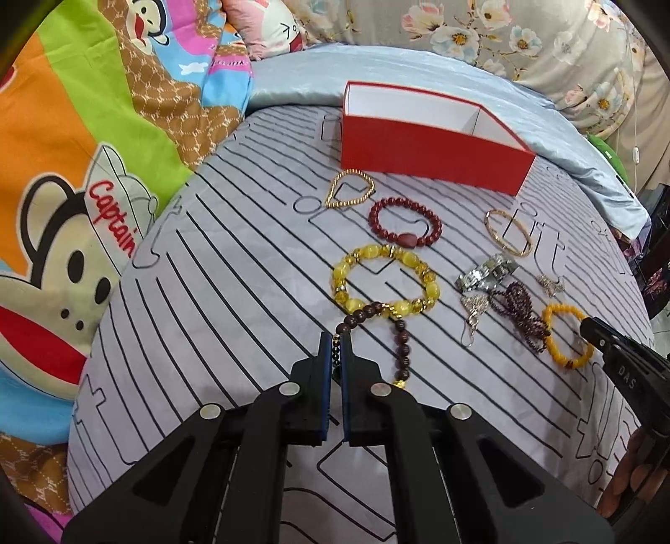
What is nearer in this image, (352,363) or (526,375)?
(352,363)

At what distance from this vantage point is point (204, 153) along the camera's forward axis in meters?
0.342

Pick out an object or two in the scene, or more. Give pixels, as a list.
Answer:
- silver watch band (485, 272)
- gold bangle (508, 232)
- gold bead chain (349, 188)
- yellow glassy bracelet (385, 280)
- dark brown bead bracelet (369, 312)
- red bead bracelet (404, 223)

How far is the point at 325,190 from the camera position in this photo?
0.797 ft

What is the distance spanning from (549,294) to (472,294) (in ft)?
0.308

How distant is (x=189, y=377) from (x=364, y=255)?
0.502ft

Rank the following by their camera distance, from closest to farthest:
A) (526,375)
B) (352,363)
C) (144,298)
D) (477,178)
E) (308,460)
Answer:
(352,363) < (308,460) < (526,375) < (144,298) < (477,178)

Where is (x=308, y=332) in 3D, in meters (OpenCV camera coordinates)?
(-0.017, 0.038, 0.161)

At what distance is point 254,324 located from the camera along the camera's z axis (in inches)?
6.38

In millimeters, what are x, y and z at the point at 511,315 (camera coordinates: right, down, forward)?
(140, 34, 168)

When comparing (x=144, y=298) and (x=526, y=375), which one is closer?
(x=526, y=375)

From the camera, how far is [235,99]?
1.165 feet

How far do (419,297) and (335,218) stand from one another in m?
0.098

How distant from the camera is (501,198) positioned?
254mm

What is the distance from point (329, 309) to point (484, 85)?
99.7 cm

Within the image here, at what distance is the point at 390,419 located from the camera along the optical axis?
0.198ft

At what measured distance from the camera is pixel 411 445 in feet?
0.159

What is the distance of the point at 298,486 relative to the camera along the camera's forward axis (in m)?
0.104
